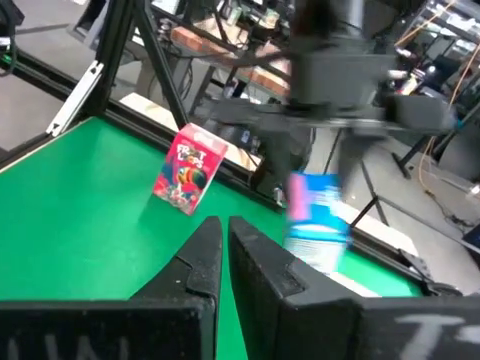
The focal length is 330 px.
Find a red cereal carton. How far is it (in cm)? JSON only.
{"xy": [198, 149], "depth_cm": 46.4}
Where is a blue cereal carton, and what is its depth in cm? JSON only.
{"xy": [316, 241], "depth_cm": 25.7}
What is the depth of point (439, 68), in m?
3.76
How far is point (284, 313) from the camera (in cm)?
5.6
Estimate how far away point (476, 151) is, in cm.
407.9
